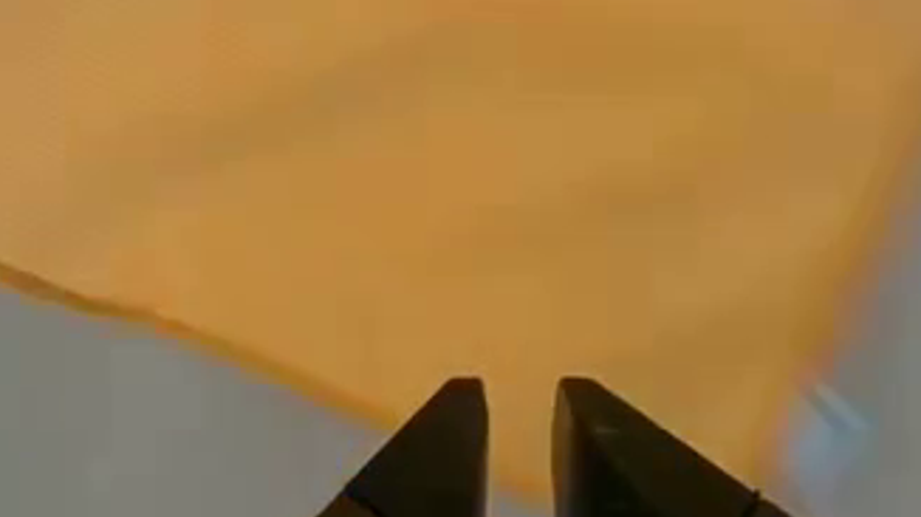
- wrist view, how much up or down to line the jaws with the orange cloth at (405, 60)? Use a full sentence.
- The gripper's vertical error to the orange cloth, expressed in its own frame, is 3.0 cm up.
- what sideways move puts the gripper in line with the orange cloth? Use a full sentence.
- Compared with the fingertips, the orange cloth sits off to the side by 1.7 cm to the left.
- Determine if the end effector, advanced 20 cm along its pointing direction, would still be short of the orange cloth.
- No
